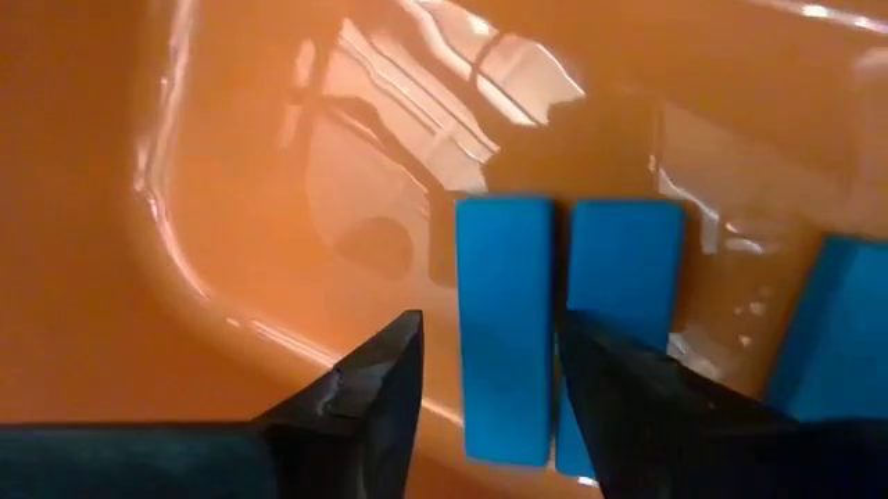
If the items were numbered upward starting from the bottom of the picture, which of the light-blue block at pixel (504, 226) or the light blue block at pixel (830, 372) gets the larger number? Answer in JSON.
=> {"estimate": "the light-blue block"}
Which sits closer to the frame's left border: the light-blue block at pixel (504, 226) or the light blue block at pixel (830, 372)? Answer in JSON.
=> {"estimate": "the light-blue block"}
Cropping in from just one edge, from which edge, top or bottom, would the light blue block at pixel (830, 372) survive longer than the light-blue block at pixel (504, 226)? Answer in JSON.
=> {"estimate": "top"}
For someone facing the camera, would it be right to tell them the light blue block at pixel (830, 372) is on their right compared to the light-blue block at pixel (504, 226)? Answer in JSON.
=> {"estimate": "no"}
